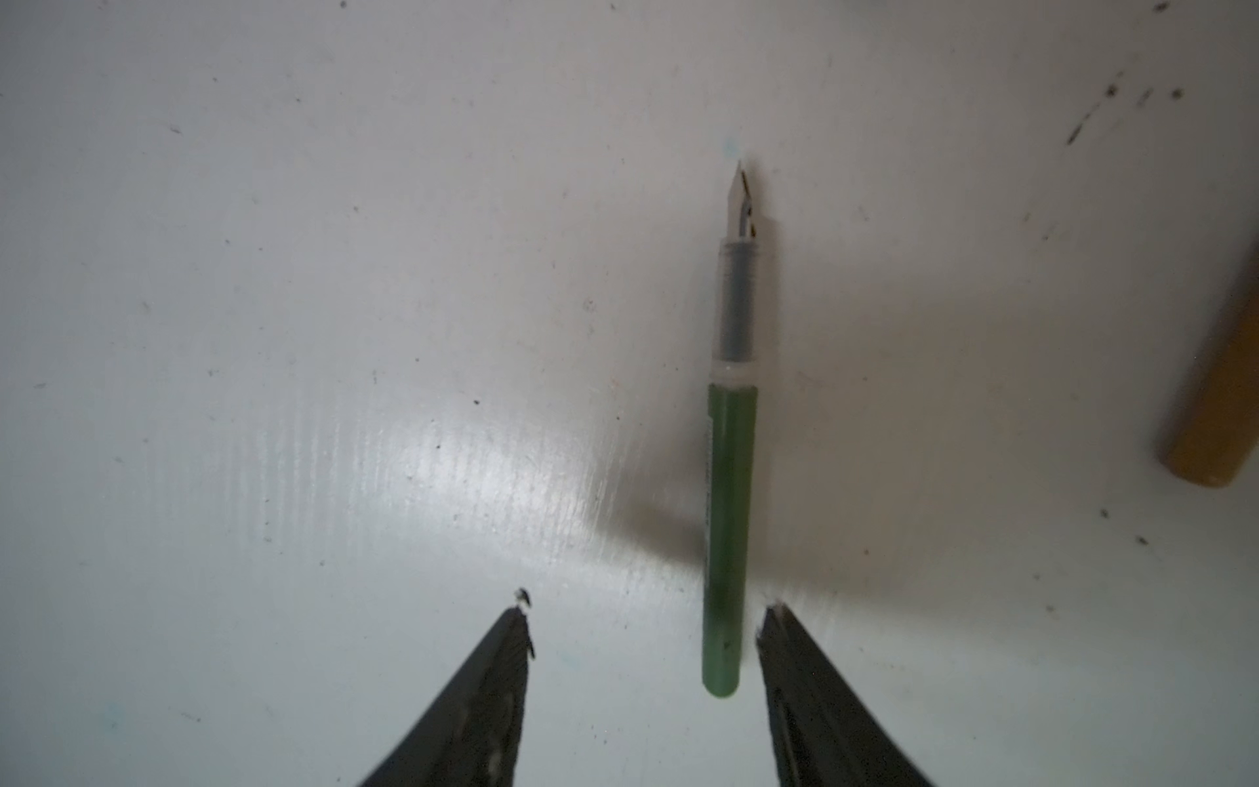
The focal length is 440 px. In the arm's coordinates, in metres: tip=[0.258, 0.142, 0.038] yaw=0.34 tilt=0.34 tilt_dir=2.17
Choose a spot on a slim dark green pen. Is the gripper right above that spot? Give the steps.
Slim dark green pen: at (732, 518)
Spot straight below the gripper: (649, 557)
Error right in the image ≈ 0.021 m
Error up in the image ≈ 0.016 m
Image right, in the arm's axes = (cos(yaw), sin(yaw)) = (cos(0.34), sin(0.34)) = (0.943, 0.333)
Image up, in the arm's axes = (-sin(yaw), cos(yaw)) = (-0.333, 0.943)
Move = error right × image right + error up × image up = 0.021 × (0.943, 0.333) + 0.016 × (-0.333, 0.943) = (0.014, 0.022) m
Target = tip + move = (0.258, 0.142) + (0.014, 0.022) = (0.272, 0.164) m
Distance to move = √(0.014² + 0.022²) = 0.026 m
Lined up (within 0.02 m)? 0.026 ≥ 0.02, so no
